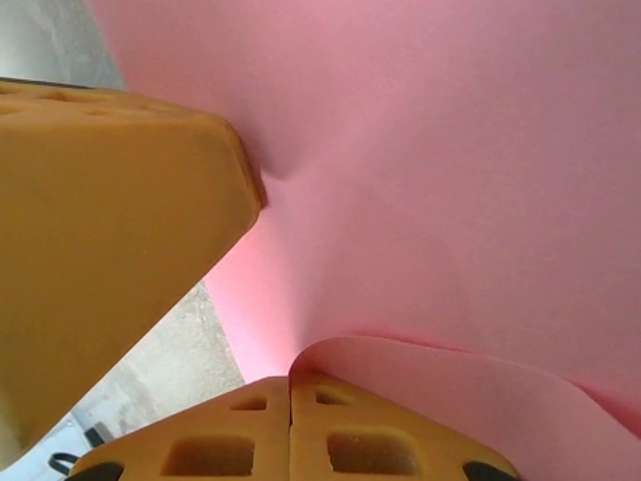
I need to know which is nearer the camera, the point at (199,354) or the point at (234,64). Use a full sentence.
The nearer to the camera, of the point at (199,354) and the point at (234,64), is the point at (234,64).
Tell me how far into the scene the point at (279,243) sits, measured from the camera. Use a full sentence.
The range from the camera to the point at (279,243) is 8.1 centimeters.
Calculate the distance from the point at (199,354) to the point at (510,463). Use a full sentence.
The real-world distance between the point at (199,354) and the point at (510,463) is approximately 9.3 centimeters.
The point at (183,145) — depth? Use a full sentence.
From where the picture was taken, the point at (183,145) is about 6.4 centimeters away.
